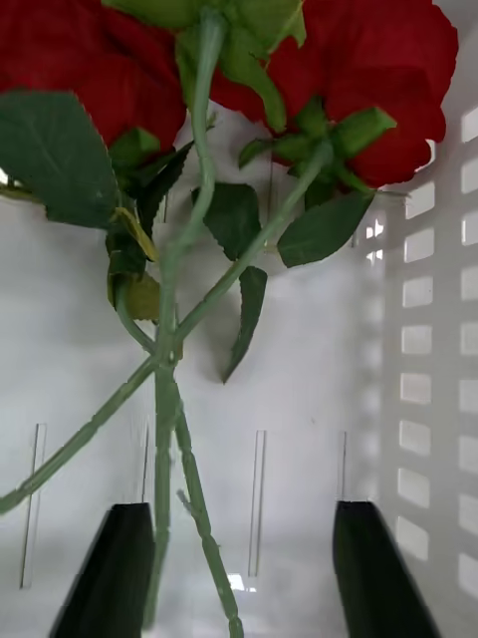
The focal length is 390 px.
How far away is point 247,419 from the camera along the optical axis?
207 millimetres

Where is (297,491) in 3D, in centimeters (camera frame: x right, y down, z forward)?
(3.4, 9.2, 20.8)

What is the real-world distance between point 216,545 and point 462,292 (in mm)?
172

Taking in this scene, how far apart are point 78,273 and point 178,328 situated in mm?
59

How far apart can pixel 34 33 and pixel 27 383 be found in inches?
5.70

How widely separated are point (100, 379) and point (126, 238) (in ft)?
0.254

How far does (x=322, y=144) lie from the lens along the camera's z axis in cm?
16.9

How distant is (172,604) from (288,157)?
0.229 m

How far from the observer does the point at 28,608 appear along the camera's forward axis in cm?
18.1

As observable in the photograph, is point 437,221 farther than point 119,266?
Yes

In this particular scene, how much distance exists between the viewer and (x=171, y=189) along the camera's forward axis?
206 millimetres

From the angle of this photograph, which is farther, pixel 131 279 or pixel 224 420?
pixel 224 420

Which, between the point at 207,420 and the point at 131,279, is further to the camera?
the point at 207,420

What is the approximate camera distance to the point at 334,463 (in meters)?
0.213

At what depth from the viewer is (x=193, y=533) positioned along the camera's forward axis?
0.646 feet

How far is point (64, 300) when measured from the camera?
195mm

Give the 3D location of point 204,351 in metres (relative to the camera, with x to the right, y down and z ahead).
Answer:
(-0.015, 0.016, 0.205)

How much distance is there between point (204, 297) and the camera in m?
0.197

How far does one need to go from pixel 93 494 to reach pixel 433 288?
0.644 ft

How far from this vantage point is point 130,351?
0.652 ft

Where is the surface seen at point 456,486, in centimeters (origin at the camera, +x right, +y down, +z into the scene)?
(9.9, 7.4, 17.3)
